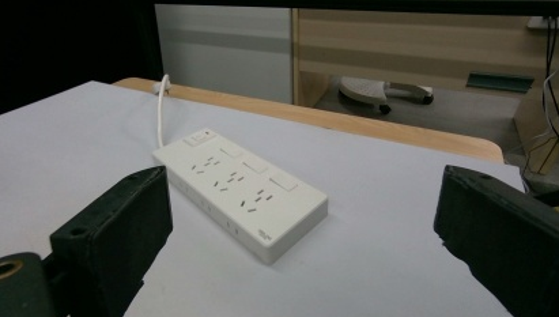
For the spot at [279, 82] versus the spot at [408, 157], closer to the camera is the spot at [408, 157].
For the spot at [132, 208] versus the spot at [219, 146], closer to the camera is the spot at [132, 208].
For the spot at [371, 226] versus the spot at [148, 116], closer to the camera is the spot at [371, 226].
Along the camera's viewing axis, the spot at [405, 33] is 126.3 centimeters out.
